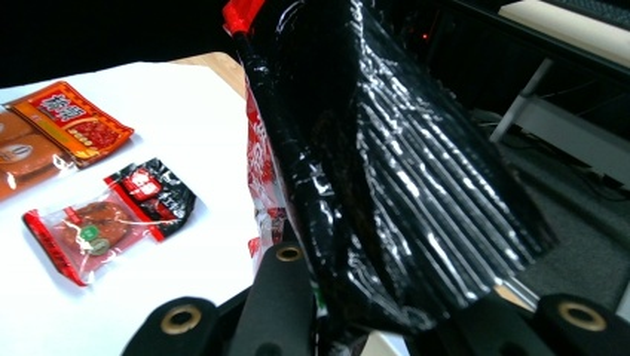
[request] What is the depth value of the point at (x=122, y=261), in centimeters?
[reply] roughly 34 cm
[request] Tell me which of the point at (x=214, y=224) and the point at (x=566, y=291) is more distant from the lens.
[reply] the point at (x=566, y=291)
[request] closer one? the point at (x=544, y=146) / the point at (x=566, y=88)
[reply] the point at (x=566, y=88)
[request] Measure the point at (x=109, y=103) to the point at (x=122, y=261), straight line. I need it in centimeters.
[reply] roughly 30 cm
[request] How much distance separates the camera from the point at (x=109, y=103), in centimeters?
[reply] roughly 52 cm
